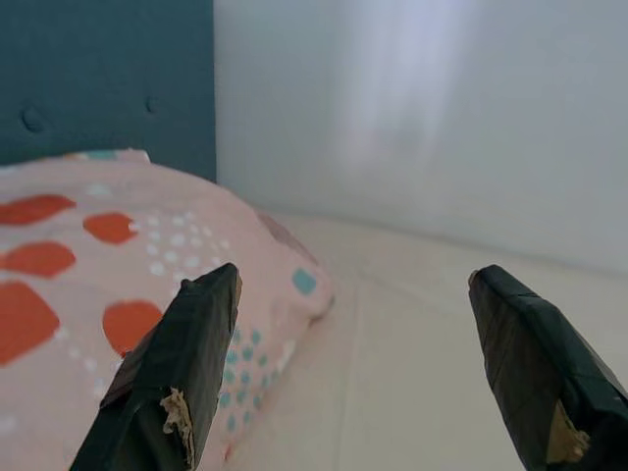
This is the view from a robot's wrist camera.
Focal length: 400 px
For the log: distance between the surface at (378, 104) and the surface at (338, 219)?
approx. 25.8 cm
Distance, the surface at (482, 215) to the surface at (216, 292)?
approx. 81.8 cm
Which one is closer to the lens, the surface at (299, 208) or the surface at (216, 292), in this image?
the surface at (216, 292)
Distance of the surface at (432, 216) from the lens?
approx. 84.3 cm
Determine whether the surface at (378, 104) is positioned farther from the camera than the surface at (604, 385). Reply YES or NO.
YES
Estimate the camera's range to the surface at (482, 215).
approx. 81.7 cm
